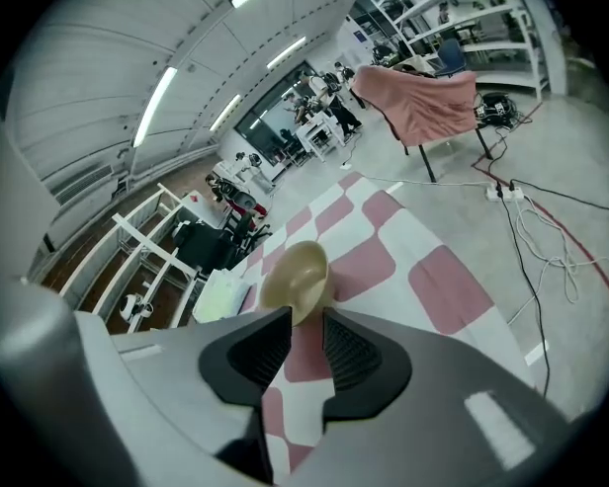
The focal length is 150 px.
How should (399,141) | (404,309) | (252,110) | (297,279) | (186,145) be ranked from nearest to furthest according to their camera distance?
(404,309), (297,279), (399,141), (186,145), (252,110)

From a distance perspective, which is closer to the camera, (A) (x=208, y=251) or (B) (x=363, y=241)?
(B) (x=363, y=241)

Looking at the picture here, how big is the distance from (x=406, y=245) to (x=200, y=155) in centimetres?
544.5

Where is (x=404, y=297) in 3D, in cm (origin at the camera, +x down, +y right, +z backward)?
(5.2, 9.3, -11.9)

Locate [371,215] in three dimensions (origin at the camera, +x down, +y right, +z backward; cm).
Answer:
(-4.0, 9.9, -20.6)

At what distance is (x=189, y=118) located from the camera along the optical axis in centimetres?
218.0

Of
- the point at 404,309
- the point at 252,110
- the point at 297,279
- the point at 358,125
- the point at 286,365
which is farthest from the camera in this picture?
the point at 252,110

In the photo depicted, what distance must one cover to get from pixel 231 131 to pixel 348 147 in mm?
4194

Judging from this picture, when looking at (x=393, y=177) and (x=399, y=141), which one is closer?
(x=393, y=177)

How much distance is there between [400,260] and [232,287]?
1.080 ft

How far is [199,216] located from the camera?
2247 millimetres

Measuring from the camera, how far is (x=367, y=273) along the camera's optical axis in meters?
0.16

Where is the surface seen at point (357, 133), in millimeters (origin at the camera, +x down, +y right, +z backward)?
(-2061, 997, -2308)

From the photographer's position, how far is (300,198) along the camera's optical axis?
7.805 ft

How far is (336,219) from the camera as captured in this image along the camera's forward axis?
262 mm

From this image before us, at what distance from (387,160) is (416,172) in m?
0.46

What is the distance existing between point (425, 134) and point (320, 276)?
105.7 centimetres

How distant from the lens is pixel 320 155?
8.414 ft

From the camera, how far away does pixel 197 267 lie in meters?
1.81

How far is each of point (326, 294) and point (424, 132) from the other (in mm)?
1082

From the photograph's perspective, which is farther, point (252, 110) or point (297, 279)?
point (252, 110)

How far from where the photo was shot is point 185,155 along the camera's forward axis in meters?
2.80

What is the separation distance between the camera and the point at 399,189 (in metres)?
1.00
